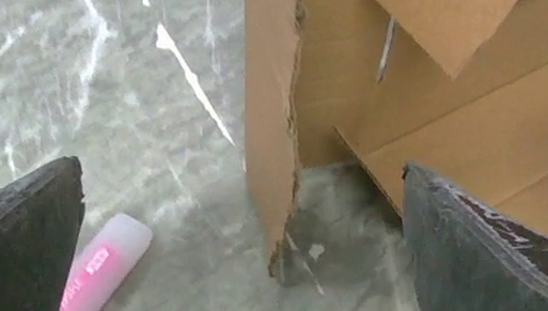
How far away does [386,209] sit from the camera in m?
0.329

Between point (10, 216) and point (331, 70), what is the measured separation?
0.186 m

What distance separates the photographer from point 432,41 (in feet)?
0.719

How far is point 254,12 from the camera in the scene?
0.717ft

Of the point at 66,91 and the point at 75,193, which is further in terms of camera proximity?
the point at 66,91

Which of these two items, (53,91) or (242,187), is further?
(53,91)

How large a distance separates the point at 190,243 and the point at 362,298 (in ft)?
0.283

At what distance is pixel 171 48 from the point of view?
0.381 metres

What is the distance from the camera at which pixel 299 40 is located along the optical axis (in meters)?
0.183

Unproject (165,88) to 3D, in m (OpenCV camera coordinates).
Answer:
(-0.063, -0.039, 0.364)

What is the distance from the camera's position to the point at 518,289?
8.4 cm

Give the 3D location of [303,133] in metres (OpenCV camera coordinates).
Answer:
(0.015, -0.011, 0.308)

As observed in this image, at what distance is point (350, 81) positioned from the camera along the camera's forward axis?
28.8cm

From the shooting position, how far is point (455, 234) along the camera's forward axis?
4.32 inches

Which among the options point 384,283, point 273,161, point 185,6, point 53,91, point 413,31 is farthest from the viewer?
point 185,6

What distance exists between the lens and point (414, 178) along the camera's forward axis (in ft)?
0.460

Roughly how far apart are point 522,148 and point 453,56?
164 mm

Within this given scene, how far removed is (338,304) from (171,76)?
162mm

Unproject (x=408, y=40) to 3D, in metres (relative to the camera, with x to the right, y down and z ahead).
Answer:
(0.062, -0.053, 0.285)

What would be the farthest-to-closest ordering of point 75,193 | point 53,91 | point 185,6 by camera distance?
point 185,6, point 53,91, point 75,193

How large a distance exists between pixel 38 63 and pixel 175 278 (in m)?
0.160

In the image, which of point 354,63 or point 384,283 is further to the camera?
point 384,283

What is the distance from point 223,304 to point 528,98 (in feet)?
0.713
